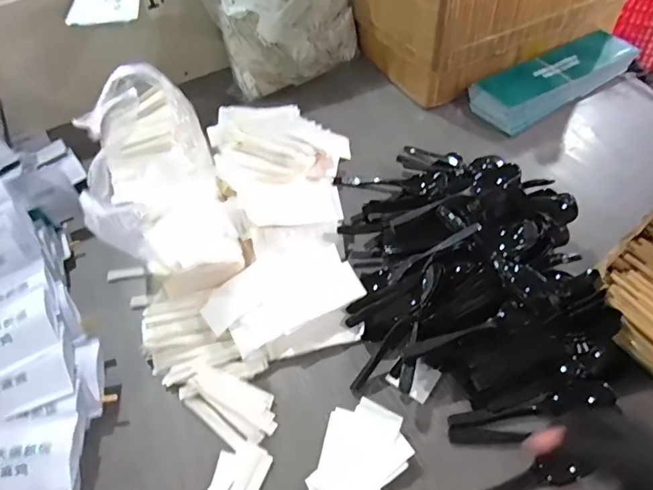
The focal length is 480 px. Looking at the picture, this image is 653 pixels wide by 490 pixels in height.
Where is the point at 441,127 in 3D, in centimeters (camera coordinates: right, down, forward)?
(18.1, -18.6, 75.5)

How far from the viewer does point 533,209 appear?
0.53m

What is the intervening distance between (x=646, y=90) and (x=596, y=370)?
50.0cm

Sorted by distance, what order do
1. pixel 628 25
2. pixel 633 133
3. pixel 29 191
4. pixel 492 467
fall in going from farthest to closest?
pixel 628 25 → pixel 633 133 → pixel 29 191 → pixel 492 467

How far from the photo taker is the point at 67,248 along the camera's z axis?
0.63 metres

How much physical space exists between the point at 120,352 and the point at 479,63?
2.089 ft

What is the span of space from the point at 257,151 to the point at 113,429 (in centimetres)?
36.9

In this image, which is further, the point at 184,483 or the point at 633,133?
the point at 633,133

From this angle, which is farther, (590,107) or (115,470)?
(590,107)

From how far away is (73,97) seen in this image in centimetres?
77.3

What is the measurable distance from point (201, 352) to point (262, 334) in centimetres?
7.2

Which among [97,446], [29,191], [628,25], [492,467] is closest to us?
[492,467]

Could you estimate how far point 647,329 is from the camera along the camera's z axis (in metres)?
0.46

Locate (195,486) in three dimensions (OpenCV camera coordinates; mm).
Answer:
(-123, 227, 449)

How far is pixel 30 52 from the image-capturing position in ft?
2.37

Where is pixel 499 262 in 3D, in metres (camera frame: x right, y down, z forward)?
(0.174, 0.018, 0.481)

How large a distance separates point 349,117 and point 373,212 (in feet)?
0.74

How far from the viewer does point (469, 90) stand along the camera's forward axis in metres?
0.75

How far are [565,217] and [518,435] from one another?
0.26 meters

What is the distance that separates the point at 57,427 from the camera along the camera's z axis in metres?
0.45

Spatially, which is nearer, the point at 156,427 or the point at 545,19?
the point at 156,427

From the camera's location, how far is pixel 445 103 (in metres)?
0.79

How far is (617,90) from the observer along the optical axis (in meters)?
0.76
